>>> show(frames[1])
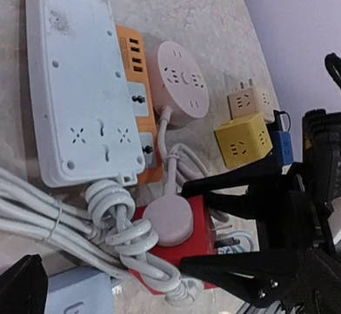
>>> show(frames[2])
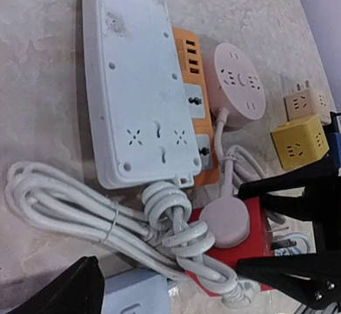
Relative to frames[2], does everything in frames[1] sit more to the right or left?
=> left
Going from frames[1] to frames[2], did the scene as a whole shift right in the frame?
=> yes
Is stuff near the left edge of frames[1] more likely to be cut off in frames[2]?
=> no
